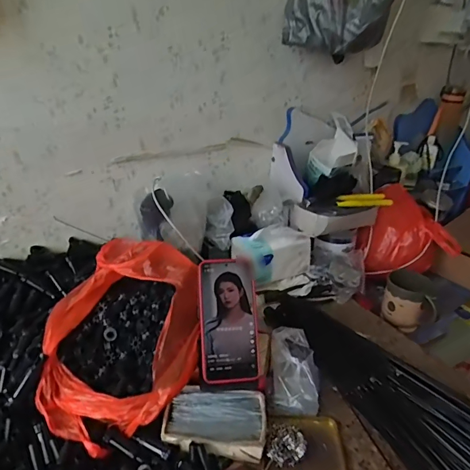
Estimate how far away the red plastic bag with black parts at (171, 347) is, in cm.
56.9
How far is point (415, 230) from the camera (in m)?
0.869
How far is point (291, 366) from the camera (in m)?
0.571
